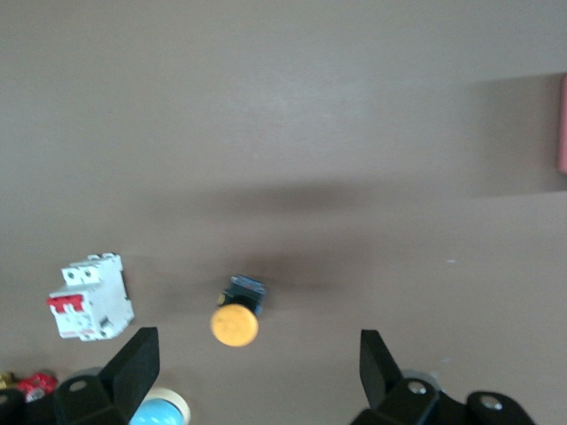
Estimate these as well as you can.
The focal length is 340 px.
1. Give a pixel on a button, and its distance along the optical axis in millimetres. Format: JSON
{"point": [236, 320], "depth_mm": 295}
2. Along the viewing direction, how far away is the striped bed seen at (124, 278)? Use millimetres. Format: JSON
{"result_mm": null}
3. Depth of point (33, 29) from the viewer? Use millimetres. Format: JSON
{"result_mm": 329}
